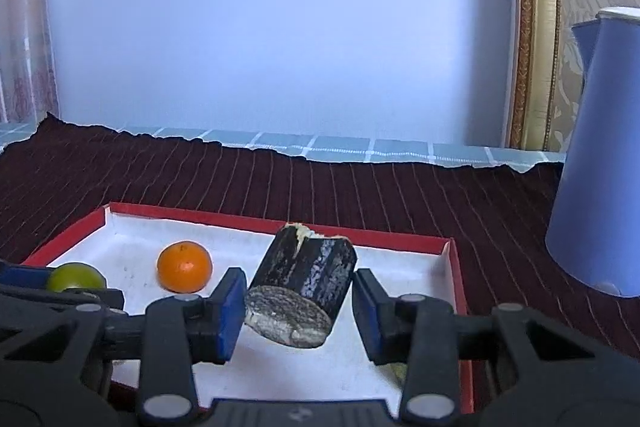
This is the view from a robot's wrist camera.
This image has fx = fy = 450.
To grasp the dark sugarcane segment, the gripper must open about 2.7 centimetres.
